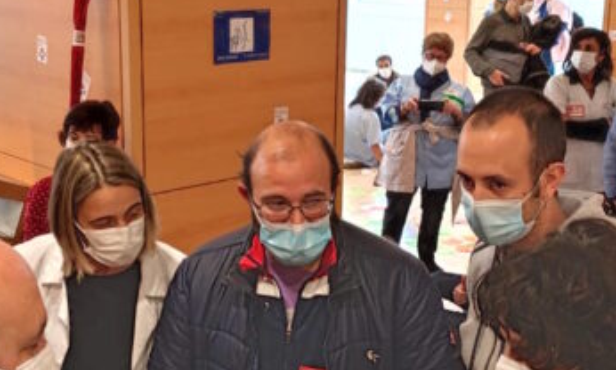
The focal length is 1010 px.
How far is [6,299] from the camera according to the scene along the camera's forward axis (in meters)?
1.55

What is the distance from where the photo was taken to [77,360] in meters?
2.60

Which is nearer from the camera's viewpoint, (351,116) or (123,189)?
(123,189)

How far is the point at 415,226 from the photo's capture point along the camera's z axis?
8.62 metres

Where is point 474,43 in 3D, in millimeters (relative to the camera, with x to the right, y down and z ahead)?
(1398, -1186, 8802)

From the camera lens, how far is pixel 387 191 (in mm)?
7047

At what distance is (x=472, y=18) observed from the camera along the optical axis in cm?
1549

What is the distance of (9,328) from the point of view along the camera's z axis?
61.2 inches

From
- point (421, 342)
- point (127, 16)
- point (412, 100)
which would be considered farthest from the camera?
point (412, 100)

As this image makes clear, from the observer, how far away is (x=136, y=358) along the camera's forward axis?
8.66ft

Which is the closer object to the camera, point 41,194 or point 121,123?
point 41,194

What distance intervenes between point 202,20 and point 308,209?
2770 mm

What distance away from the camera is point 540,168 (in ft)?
8.49

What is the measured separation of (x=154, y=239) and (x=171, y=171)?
2.30 m

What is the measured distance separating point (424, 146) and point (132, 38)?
2655 millimetres

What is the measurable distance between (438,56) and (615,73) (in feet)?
8.69

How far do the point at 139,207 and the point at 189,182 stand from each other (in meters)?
2.45

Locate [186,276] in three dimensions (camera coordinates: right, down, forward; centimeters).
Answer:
(-31, 23, 254)

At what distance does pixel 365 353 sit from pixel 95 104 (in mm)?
2127

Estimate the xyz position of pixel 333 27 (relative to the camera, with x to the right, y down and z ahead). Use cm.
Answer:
(14, -87, 574)

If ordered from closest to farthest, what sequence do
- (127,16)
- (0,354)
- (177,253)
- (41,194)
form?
(0,354)
(177,253)
(41,194)
(127,16)

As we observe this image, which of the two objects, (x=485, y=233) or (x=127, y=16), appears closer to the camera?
(x=485, y=233)

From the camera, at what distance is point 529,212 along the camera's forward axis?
2575mm
